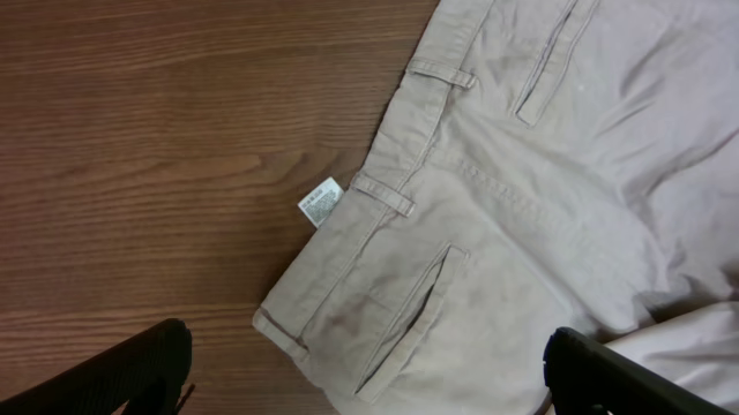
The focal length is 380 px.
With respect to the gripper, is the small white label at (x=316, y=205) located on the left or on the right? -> Left, judging by the image.
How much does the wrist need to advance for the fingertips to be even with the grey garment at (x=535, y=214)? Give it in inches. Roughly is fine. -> Approximately 8 in.
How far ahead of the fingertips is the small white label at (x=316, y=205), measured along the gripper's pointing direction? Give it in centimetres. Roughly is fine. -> 21 cm forward.
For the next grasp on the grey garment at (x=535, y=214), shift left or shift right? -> My answer: right.
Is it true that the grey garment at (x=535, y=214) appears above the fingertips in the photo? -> Yes.
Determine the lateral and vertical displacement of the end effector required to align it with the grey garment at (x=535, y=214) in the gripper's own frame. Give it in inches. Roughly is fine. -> It's 5 in right and 3 in down.
